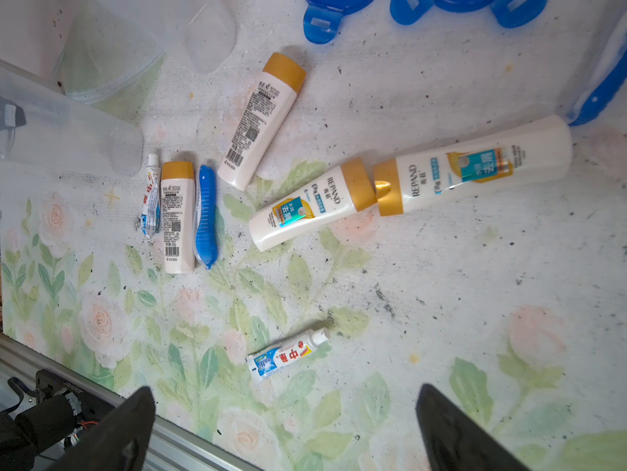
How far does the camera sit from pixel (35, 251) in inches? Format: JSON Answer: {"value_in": 15.7}
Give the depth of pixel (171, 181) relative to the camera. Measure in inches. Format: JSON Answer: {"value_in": 11.1}
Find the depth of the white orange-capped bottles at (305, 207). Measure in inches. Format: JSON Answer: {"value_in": 9.4}
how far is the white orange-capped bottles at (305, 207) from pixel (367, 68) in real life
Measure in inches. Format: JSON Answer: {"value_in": 5.0}
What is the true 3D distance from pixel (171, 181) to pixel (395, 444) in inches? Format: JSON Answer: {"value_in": 13.3}
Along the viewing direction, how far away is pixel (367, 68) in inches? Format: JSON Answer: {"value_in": 9.7}
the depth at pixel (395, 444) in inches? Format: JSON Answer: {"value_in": 9.9}
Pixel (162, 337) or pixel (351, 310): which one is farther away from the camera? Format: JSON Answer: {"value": "pixel (162, 337)"}
